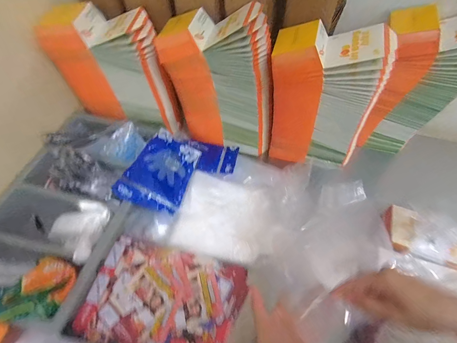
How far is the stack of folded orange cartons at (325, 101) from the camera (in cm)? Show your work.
Endpoints: (319, 19), (319, 163)
Real span ~ 35.9 cm
Span in pixels = 163 - 19 = 144 px
Focal length ~ 250 px
Depth = focal length * real span / span in pixels = 250 * 35.9 / 144 = 62.3 cm
